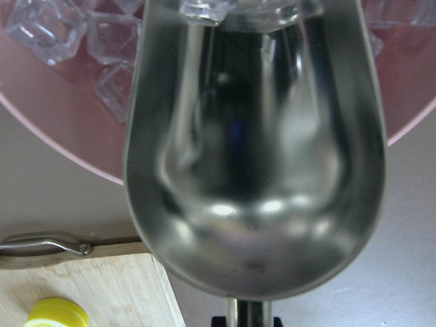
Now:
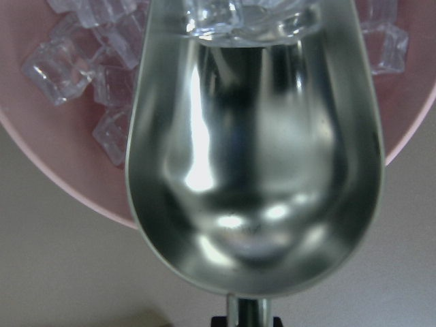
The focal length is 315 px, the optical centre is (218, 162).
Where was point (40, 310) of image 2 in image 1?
[27, 211]
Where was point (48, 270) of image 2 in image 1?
[33, 179]
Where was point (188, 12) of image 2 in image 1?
out of view
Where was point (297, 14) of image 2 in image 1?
out of view
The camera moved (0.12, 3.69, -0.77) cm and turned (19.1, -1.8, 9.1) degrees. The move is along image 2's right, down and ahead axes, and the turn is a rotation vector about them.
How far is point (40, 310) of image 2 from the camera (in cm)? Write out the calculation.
Same point in image 1: (27, 211)
Lens distortion: small
With the camera's turn undone = (27, 211) rotated by (-19.1, 1.8, -9.1) degrees = (36, 361)
Disparity in y = 361 − 310 = 51 px
Pixels from centre = 361 − 162 = 199 px
Depth = (focal length × move down − pixels from centre × move ahead) / disparity = (315 × 3.69 − 199 × (-0.77)) / 51 = (1162.35 − (-153.23)) / 51 = 1315.58 / 51 = 25.8 cm
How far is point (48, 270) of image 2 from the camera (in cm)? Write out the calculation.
Same point in image 1: (33, 179)
Lens distortion: small
With the camera's turn undone = (33, 179) rotated by (-19.1, 1.8, -9.1) degrees = (44, 321)
Disparity in y = 321 − 270 = 51 px
Pixels from centre = 321 − 162 = 159 px
Depth = (focal length × move down − pixels from centre × move ahead) / disparity = (315 × 3.69 − 159 × (-0.77)) / 51 = (1162.35 − (-122.43)) / 51 = 1284.78 / 51 = 25.2 cm
